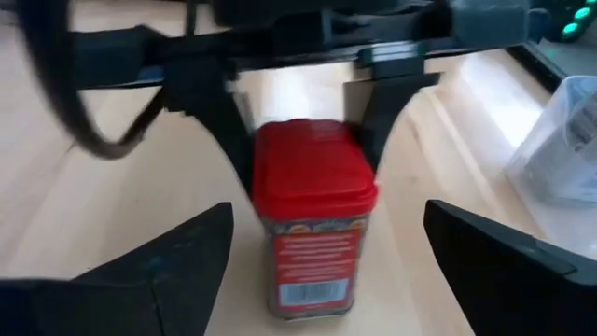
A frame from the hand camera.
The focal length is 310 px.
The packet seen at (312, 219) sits 0.114 m from the camera.
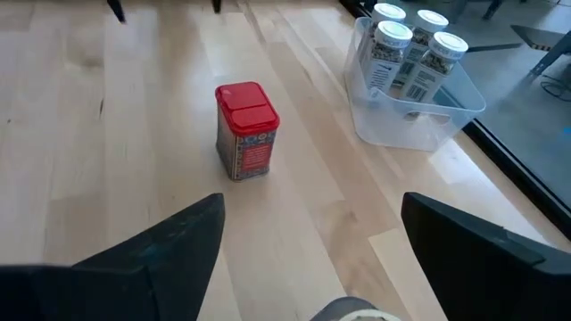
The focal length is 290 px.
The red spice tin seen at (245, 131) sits 0.257 m from the camera.
